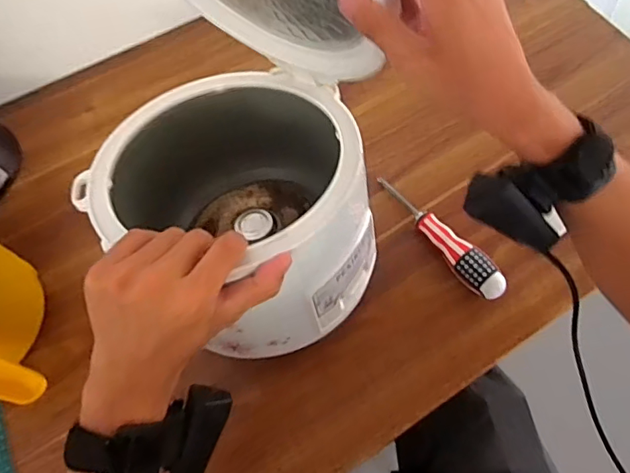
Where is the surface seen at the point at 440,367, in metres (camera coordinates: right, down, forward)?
(0.126, 0.128, 0.497)

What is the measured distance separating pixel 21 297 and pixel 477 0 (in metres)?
0.522

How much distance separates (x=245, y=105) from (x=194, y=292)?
0.685 ft

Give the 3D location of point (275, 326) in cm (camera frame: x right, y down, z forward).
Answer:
(-3.0, 7.4, 43.8)

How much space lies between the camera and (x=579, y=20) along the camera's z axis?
2.093ft

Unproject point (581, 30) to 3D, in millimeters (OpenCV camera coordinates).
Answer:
(358, -276, 628)

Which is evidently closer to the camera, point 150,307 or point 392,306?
point 150,307

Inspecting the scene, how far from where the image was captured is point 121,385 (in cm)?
35.0

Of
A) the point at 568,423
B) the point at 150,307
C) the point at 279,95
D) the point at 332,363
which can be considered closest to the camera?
the point at 150,307

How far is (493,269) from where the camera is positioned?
0.490m

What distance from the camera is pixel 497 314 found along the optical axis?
50.9cm

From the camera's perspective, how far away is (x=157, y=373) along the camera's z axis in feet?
1.141

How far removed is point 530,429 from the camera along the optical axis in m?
0.595

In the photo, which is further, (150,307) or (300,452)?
(300,452)

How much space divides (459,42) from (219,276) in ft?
0.652

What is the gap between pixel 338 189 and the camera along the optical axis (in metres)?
0.369

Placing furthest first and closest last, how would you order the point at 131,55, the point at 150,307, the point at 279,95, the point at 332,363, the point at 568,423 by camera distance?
the point at 131,55, the point at 568,423, the point at 332,363, the point at 279,95, the point at 150,307

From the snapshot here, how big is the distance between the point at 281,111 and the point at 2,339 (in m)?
0.347

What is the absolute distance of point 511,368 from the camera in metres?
0.677

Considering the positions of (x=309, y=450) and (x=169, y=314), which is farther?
(x=309, y=450)

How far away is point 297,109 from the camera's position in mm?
466

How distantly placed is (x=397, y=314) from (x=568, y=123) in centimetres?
28.2

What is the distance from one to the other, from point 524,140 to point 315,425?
34.5 centimetres
